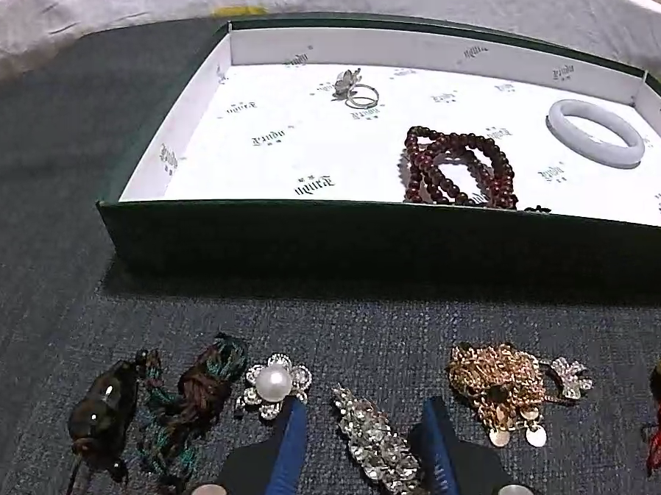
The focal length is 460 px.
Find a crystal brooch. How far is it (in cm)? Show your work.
Pixel: (380, 457)
Endpoints: (358, 465), (399, 434)
Apparent span = sqrt((399 - 358)^2 + (465 - 434)^2) = 51 px
Physical span ≈ 1.4 cm
Distance from the camera = focal length * physical span / apparent span = 460 * 1.4 / 51 = 12.6 cm
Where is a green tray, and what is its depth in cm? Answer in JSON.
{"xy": [439, 251], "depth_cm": 15.1}
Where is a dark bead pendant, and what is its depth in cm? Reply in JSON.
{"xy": [104, 413], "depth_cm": 11.1}
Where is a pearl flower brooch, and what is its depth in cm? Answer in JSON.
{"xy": [273, 387], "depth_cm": 12.8}
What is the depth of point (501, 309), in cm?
16.0
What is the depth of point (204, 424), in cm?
12.2
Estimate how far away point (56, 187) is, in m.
0.19
